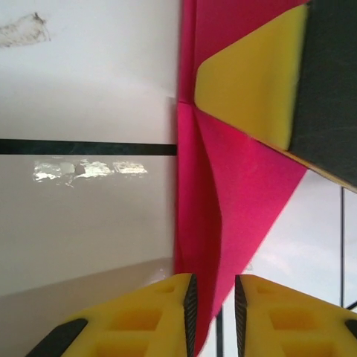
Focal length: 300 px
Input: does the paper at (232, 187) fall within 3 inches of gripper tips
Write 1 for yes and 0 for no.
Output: 1
